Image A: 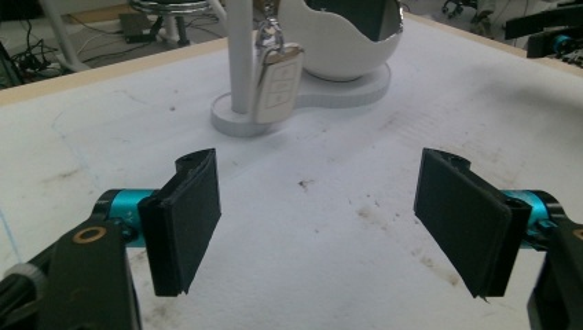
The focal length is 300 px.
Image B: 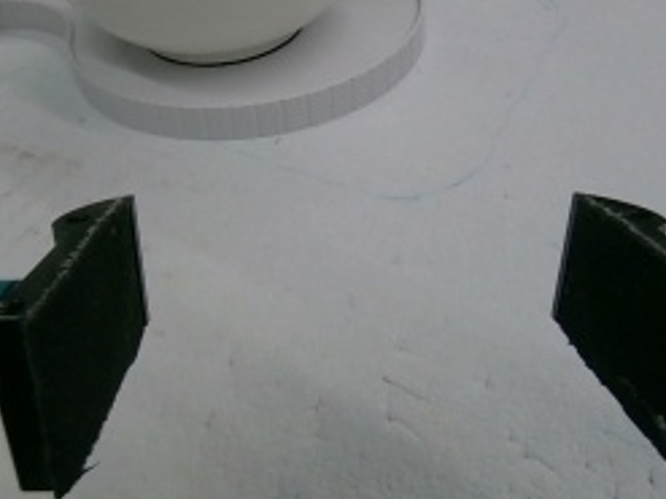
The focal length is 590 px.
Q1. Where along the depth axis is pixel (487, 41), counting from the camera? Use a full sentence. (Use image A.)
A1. From the lens, pixel (487, 41) is about 56cm away.

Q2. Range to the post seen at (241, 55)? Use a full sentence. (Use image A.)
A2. The range from the camera to the post seen at (241, 55) is 24cm.

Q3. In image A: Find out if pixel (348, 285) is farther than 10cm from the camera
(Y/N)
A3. Y

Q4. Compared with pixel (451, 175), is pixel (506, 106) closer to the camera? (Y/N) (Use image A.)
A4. N

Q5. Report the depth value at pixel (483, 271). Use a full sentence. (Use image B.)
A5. The distance from the camera to pixel (483, 271) comes out to 18cm.

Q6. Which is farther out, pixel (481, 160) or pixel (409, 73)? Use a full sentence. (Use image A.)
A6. For pixel (481, 160) versus pixel (409, 73), the deeper object is pixel (409, 73).

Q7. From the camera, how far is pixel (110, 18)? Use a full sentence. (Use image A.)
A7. Pixel (110, 18) sits 203cm from the camera.

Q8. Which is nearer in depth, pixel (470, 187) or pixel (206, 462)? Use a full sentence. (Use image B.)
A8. Comparing pixel (470, 187) with pixel (206, 462), the nearer to the camera is pixel (206, 462).

